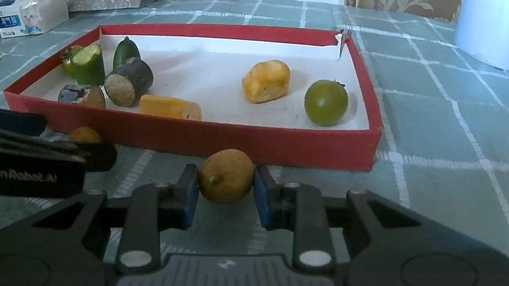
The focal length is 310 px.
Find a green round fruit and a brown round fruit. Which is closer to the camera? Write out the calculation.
Green round fruit: pixel (327, 98), depth ~ 22.3 cm
Brown round fruit: pixel (226, 174), depth ~ 13.6 cm
Depths: 13.6 < 22.3
Closer to the camera: brown round fruit
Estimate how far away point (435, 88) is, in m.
0.29
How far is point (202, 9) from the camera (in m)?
0.56
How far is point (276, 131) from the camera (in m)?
0.18
